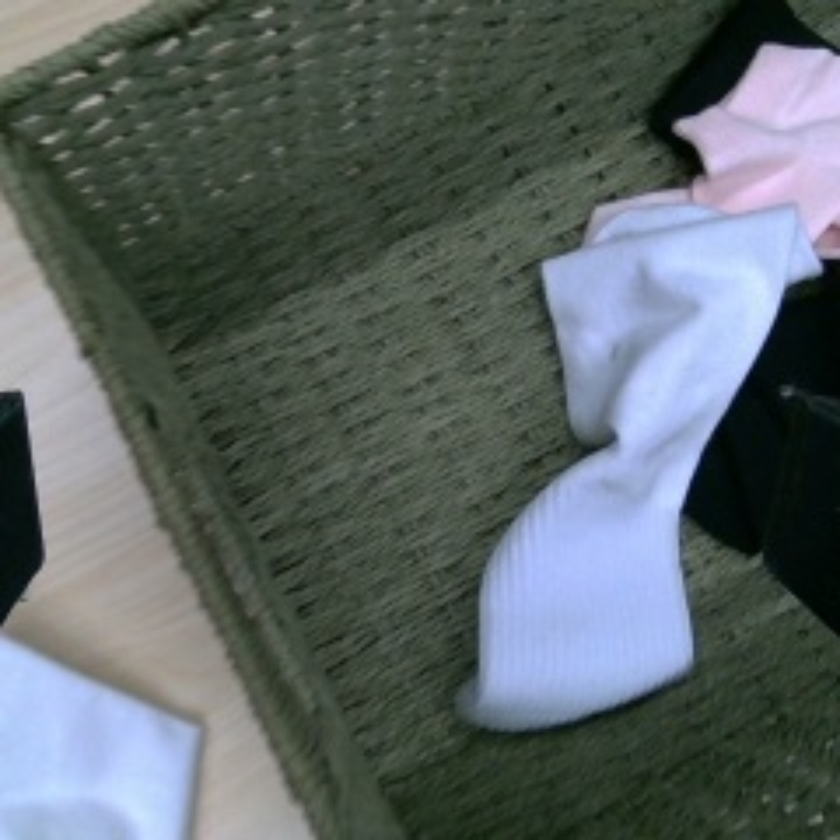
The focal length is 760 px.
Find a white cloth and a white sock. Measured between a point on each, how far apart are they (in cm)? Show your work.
White cloth: at (54, 761), depth ≈ 27.0 cm
White sock: at (663, 299), depth ≈ 25.4 cm
Gap in the image plane ≈ 26.6 cm
Depth gap = 27.0 − 25.4 = 1.6 cm
Total distance = √(gap in the image plane² + depth gap²) = √(26.6² + 1.6²) = 26.6 cm
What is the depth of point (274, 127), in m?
0.25
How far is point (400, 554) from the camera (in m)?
0.28
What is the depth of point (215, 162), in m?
0.25
